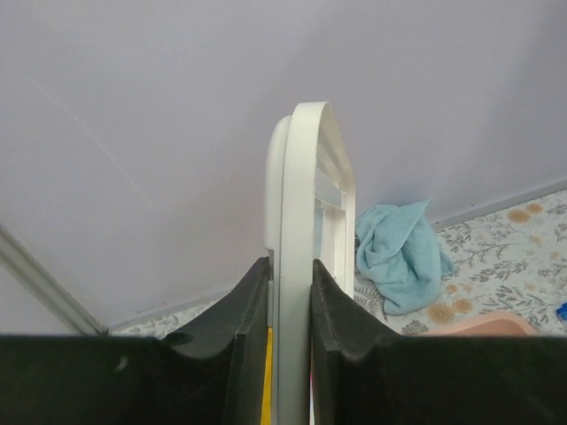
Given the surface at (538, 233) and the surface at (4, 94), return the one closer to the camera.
the surface at (4, 94)
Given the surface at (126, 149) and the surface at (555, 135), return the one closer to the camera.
the surface at (126, 149)
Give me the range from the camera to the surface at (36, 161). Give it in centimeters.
55.1 cm
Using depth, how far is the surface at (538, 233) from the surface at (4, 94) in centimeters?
88.7 cm
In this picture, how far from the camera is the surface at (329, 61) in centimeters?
54.9 cm
